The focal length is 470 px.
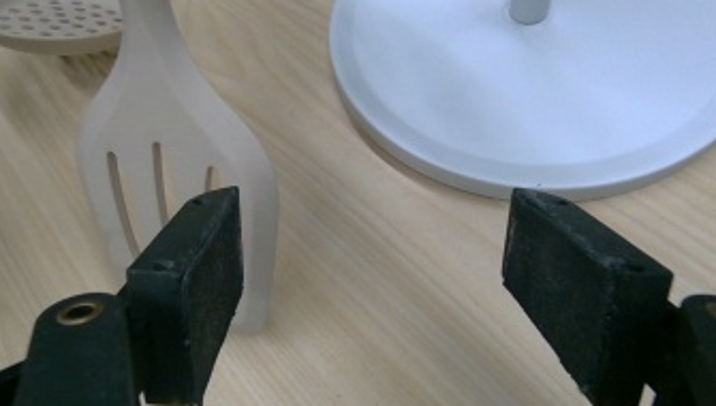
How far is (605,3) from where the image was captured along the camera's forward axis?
0.237 metres

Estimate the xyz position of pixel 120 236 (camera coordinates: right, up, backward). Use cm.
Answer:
(-9.9, -1.4, -18.8)

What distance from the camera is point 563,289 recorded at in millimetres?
86

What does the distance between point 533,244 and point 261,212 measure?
0.088 m

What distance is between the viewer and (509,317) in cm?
18.8

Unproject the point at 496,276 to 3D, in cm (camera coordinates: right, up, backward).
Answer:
(5.7, -3.0, -19.6)

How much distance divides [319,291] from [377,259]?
29 millimetres

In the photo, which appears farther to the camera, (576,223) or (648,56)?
(648,56)

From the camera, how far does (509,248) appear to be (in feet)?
0.376

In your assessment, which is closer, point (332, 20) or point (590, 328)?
point (590, 328)

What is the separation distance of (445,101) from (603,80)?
72 millimetres

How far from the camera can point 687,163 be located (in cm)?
20.1

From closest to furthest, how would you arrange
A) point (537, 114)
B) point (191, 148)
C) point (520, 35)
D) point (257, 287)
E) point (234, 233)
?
1. point (234, 233)
2. point (191, 148)
3. point (257, 287)
4. point (537, 114)
5. point (520, 35)

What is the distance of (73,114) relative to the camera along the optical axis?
0.268 metres

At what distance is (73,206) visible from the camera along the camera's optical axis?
23.9 cm

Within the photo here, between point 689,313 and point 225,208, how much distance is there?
0.254 ft

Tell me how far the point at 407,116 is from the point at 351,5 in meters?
0.085

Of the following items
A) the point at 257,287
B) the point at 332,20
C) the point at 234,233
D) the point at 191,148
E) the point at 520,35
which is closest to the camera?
the point at 234,233

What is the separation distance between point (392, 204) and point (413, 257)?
0.027 meters

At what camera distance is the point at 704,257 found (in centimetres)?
18.9

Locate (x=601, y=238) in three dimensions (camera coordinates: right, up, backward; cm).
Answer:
(4.2, -0.6, -8.2)

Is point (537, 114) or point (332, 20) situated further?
point (332, 20)

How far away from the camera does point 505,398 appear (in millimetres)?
176
